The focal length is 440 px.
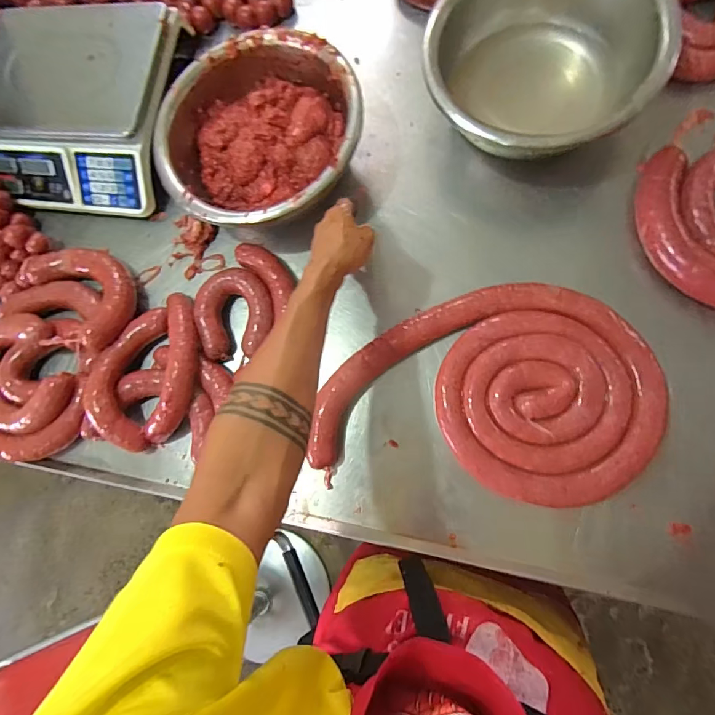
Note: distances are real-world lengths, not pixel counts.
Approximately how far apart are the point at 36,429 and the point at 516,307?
0.704 meters

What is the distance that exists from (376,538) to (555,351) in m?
0.333

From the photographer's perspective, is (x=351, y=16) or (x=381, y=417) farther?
(x=351, y=16)

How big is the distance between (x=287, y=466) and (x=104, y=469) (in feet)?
1.449

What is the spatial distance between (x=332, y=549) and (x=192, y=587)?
47.69 inches

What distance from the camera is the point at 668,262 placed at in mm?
555

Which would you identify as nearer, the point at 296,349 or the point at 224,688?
the point at 224,688

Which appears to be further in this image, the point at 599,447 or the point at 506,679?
the point at 599,447

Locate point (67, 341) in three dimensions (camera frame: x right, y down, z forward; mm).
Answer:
(-428, -23, 639)

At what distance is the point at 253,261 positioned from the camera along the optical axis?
0.639m

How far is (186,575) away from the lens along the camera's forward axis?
0.759ft

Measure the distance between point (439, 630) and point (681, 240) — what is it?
52.3cm

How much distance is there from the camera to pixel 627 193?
61.3 centimetres

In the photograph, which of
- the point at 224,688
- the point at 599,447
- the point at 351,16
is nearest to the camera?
the point at 224,688

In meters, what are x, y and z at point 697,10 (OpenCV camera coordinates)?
(0.468, -0.478, 0.625)

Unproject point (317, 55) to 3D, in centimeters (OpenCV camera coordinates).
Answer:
(-5.5, -41.2, 60.4)

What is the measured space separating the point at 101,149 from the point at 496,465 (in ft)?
2.402

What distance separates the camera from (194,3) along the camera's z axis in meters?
0.753

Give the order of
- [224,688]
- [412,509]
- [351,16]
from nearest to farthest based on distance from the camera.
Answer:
1. [224,688]
2. [412,509]
3. [351,16]

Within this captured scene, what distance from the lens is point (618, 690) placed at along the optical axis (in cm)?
117.8

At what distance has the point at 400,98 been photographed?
2.239ft

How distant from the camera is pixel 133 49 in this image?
66.5 centimetres

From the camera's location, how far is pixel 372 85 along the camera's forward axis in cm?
69.3
